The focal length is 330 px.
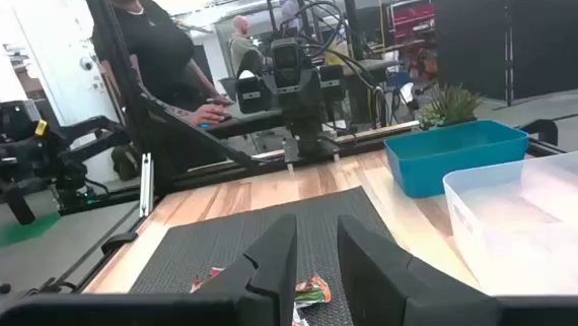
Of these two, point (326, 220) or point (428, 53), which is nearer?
point (326, 220)

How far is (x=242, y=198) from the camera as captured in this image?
0.66 m

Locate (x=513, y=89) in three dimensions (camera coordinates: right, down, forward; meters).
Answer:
(2.422, -0.786, 3.559)

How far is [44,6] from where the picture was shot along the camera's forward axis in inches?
124.83

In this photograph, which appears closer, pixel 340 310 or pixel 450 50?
pixel 340 310

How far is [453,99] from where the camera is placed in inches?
24.57

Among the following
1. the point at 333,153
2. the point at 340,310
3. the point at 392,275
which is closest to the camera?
the point at 392,275

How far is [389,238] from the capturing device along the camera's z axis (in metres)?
0.42

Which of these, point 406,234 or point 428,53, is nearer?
point 406,234

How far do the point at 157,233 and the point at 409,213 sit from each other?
17.01 inches

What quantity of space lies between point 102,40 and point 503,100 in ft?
13.32

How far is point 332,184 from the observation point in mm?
626

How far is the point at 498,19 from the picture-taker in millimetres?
3434

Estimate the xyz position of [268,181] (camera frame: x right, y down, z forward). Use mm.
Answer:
(-45, 40, 720)

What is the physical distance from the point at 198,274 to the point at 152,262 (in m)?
0.10

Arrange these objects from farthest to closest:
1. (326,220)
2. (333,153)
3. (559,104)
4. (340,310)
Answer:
(559,104) > (333,153) > (326,220) > (340,310)

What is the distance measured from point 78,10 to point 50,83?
814 millimetres

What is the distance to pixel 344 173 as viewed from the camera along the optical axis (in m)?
0.67

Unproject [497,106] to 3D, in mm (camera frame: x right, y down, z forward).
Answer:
(2327, -633, 3686)

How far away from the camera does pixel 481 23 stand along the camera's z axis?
3499 mm

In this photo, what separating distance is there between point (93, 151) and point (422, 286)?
0.90m

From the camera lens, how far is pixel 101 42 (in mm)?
677

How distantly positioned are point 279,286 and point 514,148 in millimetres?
519
